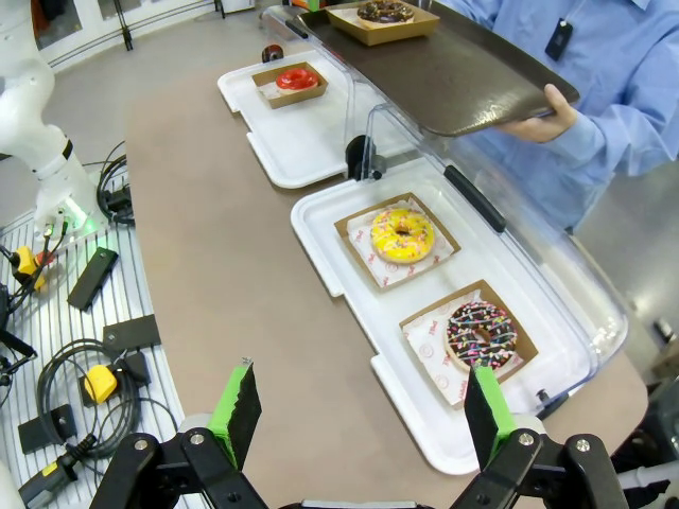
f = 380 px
the surface at (454,443) to the surface at (228,310) straight line ... 13.6 inches
the surface at (454,443) vs the surface at (228,310) farther ... The surface at (228,310)
nearest to cam (the surface at (369,299)|the surface at (108,320)) ... The surface at (369,299)
camera depth of the surface at (568,93) ... 16.4 inches
sensor-to-surface at (101,378) distance ... 22.1 inches
